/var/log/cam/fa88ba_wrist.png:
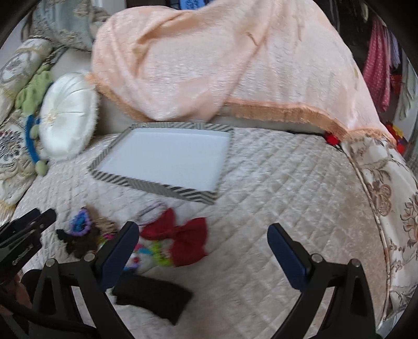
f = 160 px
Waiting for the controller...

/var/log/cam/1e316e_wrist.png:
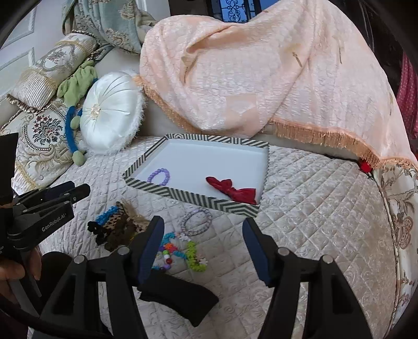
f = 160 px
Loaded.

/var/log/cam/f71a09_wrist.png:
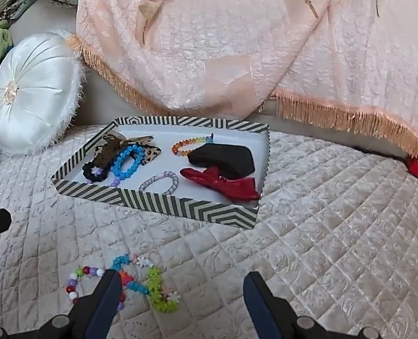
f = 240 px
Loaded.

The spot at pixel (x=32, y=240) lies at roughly 26.8 cm from the camera.
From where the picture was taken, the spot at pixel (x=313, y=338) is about 5.8 cm away.
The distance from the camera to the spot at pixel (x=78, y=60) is 50.1 cm.
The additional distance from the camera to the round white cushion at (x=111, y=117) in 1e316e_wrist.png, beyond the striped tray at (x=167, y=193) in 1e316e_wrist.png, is 16.0 cm.
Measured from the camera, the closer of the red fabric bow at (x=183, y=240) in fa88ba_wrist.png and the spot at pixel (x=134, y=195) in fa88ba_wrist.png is the red fabric bow at (x=183, y=240) in fa88ba_wrist.png.
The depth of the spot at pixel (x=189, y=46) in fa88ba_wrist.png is 36.6 cm.
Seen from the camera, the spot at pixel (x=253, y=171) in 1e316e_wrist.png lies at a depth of 37.2 cm.
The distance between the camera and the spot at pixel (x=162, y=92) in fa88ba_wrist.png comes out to 42.8 cm.
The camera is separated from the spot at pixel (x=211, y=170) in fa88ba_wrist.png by 33.4 cm.
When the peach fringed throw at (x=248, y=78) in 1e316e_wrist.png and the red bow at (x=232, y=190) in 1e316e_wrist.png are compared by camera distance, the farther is the peach fringed throw.
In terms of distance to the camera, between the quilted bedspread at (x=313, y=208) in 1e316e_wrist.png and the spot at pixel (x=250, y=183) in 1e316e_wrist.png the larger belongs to the spot at pixel (x=250, y=183) in 1e316e_wrist.png.
